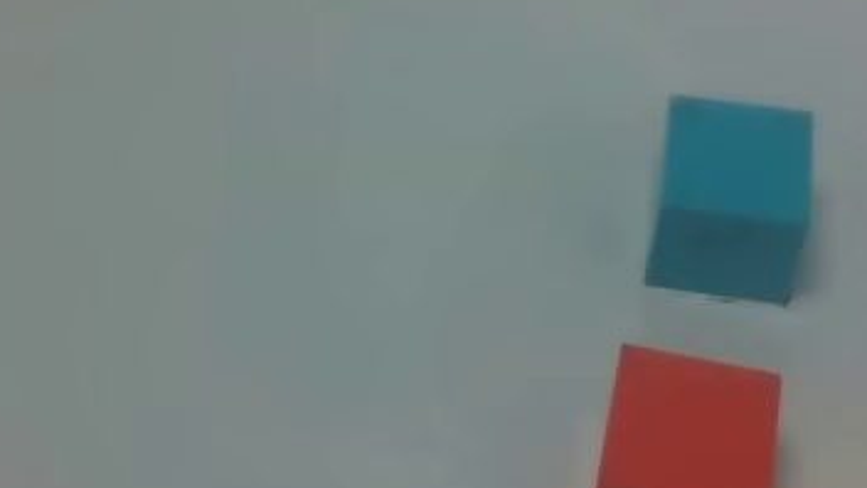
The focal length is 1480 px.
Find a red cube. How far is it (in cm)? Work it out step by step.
Location: (690, 437)
Edges: (605, 451), (772, 483)
Span in pixels = sqrt((772 - 605)^2 + (483 - 451)^2) = 170 px
Actual span: about 3.9 cm
Depth = focal length * actual span / span in pixels = 1480 * 3.9 / 170 = 34.0 cm
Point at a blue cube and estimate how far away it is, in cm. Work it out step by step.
Location: (740, 158)
Edges: (720, 297), (748, 104)
Span in pixels = sqrt((748 - 720)^2 + (297 - 104)^2) = 195 px
Actual span: about 5.5 cm
Depth = focal length * actual span / span in pixels = 1480 * 5.5 / 195 = 41.7 cm
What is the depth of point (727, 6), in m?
0.498
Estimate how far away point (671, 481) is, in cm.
34.8
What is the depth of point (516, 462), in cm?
39.4
